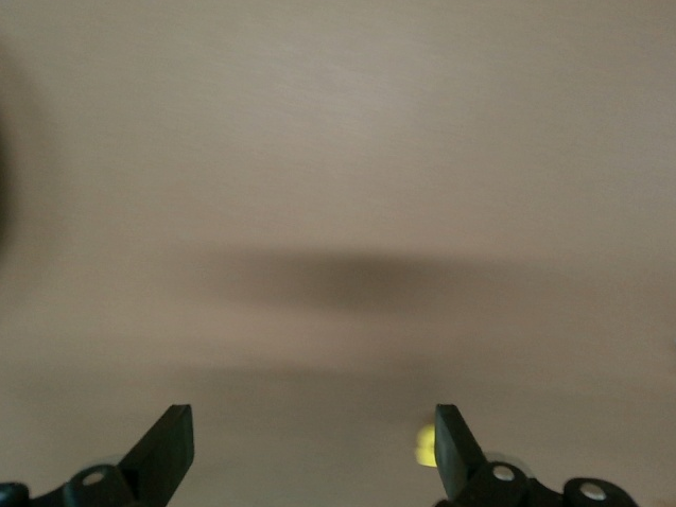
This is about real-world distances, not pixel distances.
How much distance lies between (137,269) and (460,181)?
18.5cm

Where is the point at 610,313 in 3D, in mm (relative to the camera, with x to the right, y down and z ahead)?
(155, 34, 230)

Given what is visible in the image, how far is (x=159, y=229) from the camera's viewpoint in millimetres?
228

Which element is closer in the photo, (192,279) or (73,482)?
(73,482)

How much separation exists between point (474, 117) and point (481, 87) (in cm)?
1.5

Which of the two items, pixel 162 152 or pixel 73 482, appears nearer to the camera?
pixel 73 482

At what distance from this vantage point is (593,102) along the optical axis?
21.0cm

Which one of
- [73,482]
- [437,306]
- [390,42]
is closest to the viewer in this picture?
[73,482]

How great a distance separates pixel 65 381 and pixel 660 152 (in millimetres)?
360

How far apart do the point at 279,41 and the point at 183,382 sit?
0.198 metres

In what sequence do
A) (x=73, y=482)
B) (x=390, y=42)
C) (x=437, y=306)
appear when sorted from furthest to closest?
(x=437, y=306), (x=390, y=42), (x=73, y=482)

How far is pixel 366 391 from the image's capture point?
9.55 inches

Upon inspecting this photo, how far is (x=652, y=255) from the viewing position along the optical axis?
0.733 ft

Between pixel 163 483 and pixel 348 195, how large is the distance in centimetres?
15.3

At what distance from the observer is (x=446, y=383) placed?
240 mm

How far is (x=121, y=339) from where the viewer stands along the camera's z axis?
24.0 centimetres

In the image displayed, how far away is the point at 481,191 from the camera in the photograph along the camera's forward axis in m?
0.220

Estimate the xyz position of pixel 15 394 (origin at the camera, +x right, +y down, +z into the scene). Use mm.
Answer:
(-196, 86, 249)

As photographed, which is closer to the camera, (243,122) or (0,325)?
(243,122)

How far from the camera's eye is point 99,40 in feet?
0.692

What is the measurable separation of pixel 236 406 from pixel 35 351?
0.123 metres

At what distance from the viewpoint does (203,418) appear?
0.248 metres

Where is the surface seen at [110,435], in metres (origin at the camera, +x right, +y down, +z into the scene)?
(-0.141, 0.113, 0.252)
